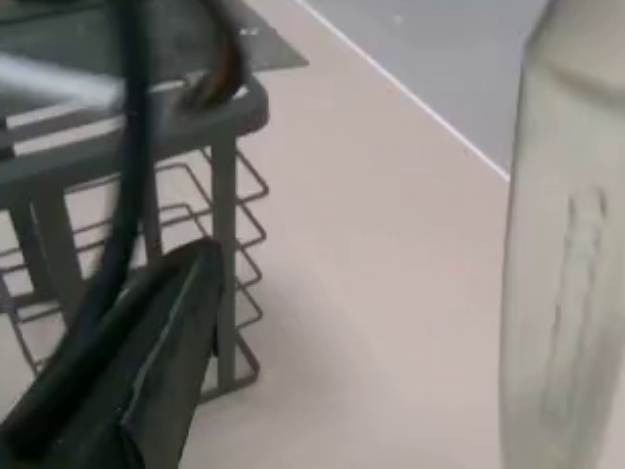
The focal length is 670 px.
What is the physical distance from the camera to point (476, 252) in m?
0.60

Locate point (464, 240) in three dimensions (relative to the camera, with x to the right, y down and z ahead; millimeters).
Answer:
(141, 6, 608)

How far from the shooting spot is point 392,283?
1.803ft

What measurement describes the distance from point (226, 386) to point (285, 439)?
51 millimetres

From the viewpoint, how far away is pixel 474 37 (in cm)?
64.5

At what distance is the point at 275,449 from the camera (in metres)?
0.41

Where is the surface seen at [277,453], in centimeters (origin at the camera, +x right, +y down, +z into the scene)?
(-2.0, 13.3, 40.7)

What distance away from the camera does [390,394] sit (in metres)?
0.46

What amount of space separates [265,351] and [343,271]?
0.366ft

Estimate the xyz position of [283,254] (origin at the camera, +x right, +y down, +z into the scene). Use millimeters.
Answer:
(-21, 17, 550)

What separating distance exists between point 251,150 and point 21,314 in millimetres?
256

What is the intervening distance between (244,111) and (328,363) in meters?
0.22

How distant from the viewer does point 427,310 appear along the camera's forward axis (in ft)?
1.74

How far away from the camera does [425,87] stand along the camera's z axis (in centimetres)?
71.6

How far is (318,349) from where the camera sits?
47.8 cm

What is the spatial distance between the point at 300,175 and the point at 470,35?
21.6cm

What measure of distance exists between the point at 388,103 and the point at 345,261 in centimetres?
25.1

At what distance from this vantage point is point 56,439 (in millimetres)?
82
